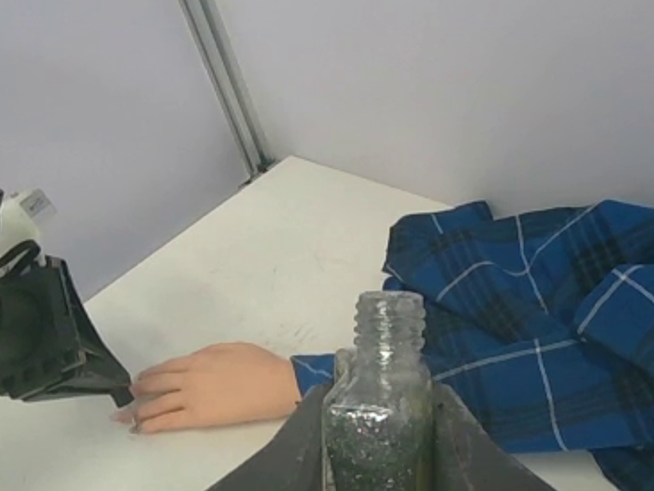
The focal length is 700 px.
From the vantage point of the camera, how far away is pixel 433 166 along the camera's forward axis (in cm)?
73.6

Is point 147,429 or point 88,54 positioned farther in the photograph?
point 88,54

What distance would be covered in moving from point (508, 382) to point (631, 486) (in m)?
0.107

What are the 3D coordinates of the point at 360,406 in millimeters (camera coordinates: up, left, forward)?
(-25, -5, 106)

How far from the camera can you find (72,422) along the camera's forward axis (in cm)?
65.0

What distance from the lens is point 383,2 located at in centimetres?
65.4

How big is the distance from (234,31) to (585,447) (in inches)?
25.08

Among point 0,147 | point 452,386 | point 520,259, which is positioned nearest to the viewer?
point 452,386

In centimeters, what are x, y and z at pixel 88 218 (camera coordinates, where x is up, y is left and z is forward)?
(2.9, 28.1, 86.2)

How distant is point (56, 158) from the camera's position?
2.678 ft

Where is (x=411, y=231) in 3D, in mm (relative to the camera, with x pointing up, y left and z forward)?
(12, -79, 645)

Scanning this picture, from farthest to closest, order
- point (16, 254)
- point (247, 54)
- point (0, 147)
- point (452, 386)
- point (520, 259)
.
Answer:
point (247, 54), point (0, 147), point (520, 259), point (16, 254), point (452, 386)

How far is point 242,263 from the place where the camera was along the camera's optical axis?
30.64 inches

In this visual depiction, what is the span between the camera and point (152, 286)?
0.791 m

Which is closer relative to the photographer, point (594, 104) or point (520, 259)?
point (594, 104)

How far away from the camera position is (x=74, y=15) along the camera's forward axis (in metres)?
0.789

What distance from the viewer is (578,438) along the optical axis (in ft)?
1.417

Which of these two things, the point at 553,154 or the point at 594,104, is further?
the point at 553,154

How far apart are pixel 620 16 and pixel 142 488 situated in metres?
0.510

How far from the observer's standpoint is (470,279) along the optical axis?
1.843 feet

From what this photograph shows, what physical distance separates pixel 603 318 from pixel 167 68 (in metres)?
0.627

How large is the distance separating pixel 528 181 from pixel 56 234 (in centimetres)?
53.8

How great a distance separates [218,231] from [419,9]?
14.03 inches
